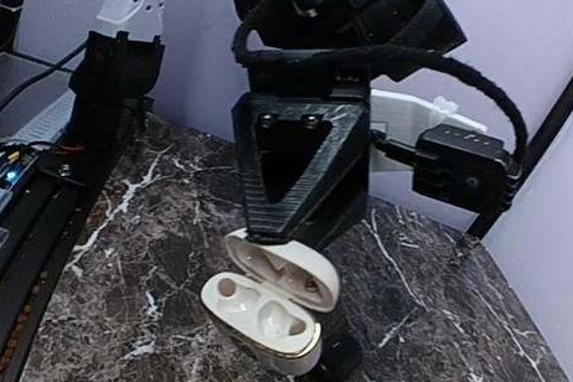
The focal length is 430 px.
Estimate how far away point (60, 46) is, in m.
0.587
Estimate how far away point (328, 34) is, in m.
0.271
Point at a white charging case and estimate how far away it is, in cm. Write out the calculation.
Position in the image: (258, 306)
Opposite edges: (249, 349), (296, 242)
Span in the image = √((296 - 249)² + (349 - 242)²) = 117 px
Actual span ≈ 4.5 cm
Distance = focal length · actual span / span in the image = 430 · 4.5 / 117 = 16.5 cm
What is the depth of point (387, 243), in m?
0.641
